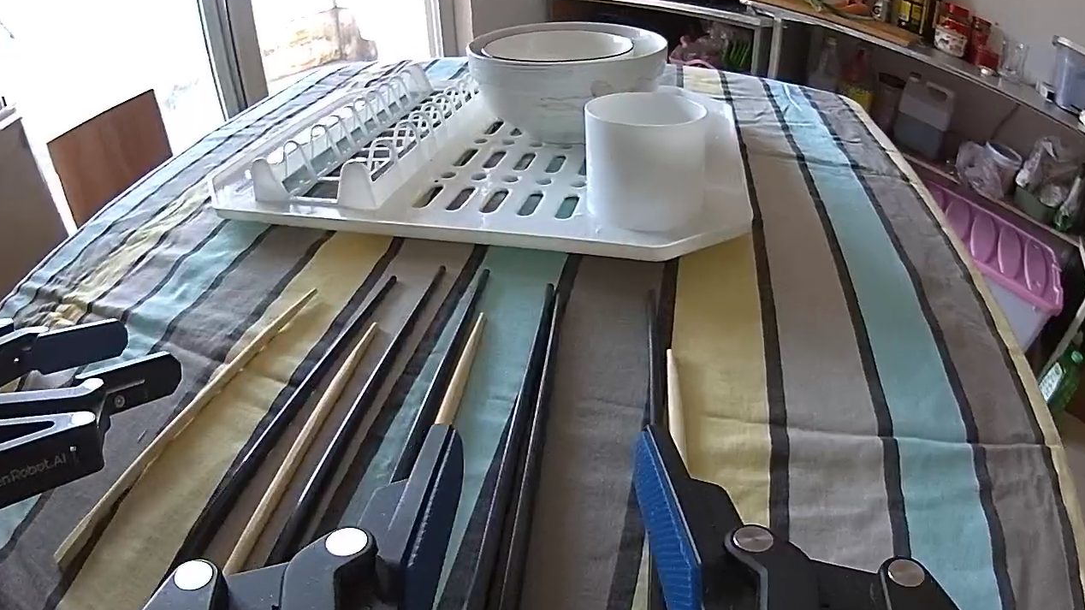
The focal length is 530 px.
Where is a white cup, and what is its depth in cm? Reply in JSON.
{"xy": [644, 141], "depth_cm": 24.9}
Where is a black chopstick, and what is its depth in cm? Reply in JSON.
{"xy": [246, 465], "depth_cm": 18.2}
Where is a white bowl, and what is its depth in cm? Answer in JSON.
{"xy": [540, 98], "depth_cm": 33.8}
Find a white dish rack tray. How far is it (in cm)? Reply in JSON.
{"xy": [417, 168], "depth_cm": 35.9}
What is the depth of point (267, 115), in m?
0.532
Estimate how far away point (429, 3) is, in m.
1.352
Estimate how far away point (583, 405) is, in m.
0.207
